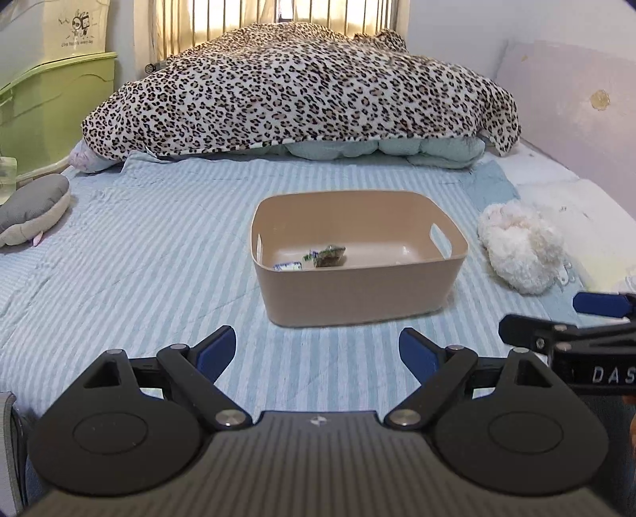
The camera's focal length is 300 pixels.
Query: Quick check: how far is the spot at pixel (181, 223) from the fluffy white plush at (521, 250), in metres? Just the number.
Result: 0.677
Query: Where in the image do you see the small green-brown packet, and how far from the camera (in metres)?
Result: (329, 254), 0.491 m
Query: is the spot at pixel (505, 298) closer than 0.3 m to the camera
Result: no
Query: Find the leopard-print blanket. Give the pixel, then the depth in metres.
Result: (301, 87), 0.758 m
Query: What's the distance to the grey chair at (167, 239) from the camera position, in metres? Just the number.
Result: not in view
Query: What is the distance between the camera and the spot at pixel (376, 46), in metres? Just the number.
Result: 1.186
